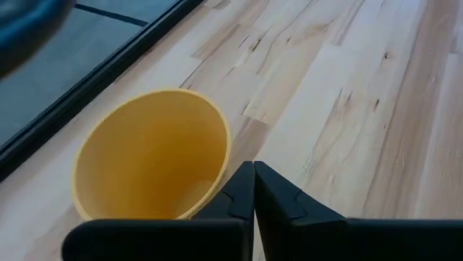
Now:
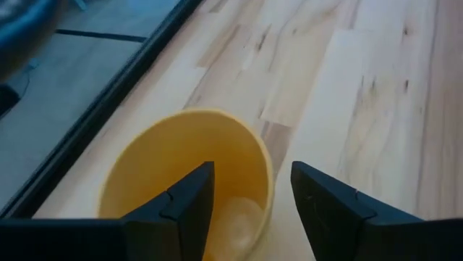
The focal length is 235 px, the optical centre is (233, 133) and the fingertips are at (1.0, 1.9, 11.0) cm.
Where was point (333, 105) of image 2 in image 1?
[310, 111]
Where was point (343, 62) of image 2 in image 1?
[326, 74]
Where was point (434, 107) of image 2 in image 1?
[396, 126]
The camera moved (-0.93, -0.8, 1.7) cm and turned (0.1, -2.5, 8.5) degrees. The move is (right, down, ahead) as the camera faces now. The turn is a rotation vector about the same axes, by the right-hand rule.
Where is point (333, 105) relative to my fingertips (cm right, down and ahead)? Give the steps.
Match in image 1: (310, 111)
Lens distortion: small
Corrected for the turn = (310, 111) rotated by (-0.1, 2.5, -8.5) degrees = (317, 99)
Parallax in x = 317 - 333 = -16 px
Pixels from centre = 317 - 233 = 84 px
Depth = (focal length * move right - pixels from centre * move ahead) / parallax = (235 * (-0.93) - 84 * 1.7) / (-16) = (-218.55 - 142.8) / (-16) = -361.35 / (-16) = 22.6 cm
Right of the camera = (x - centre x) * depth / focal length = (333 - 233) * 22.6 / 235 = 9.6 cm
Down from the camera = (y - centre y) * depth / focal length = (105 - 133) * 22.6 / 235 = -2.7 cm
Offset = (right, down, depth) - fingertips = (9.6, -2.7, 22.6) - (1.0, 1.9, 11.0) = (8.6, -4.6, 11.6) cm
Would the fingertips close on that exact spot? no
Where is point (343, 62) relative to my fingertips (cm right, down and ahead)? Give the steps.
Match in image 1: (326, 74)
Lens distortion: small
Corrected for the turn = (326, 74) rotated by (-0.1, 2.5, -8.5) degrees = (328, 59)
Parallax in x = 328 - 343 = -15 px
Pixels from centre = 328 - 233 = 95 px
Depth = (focal length * move right - pixels from centre * move ahead) / parallax = (235 * (-0.93) - 95 * 1.7) / (-15) = (-218.55 - 161.5) / (-15) = -380.05 / (-15) = 25.3 cm
Right of the camera ~ 12.1 cm
Down from the camera ~ -7.7 cm
Offset = (right, down, depth) - fingertips = (12.1, -7.7, 25.3) - (1.0, 1.9, 11.0) = (11.1, -9.6, 14.3) cm
Would the fingertips close on that exact spot? no
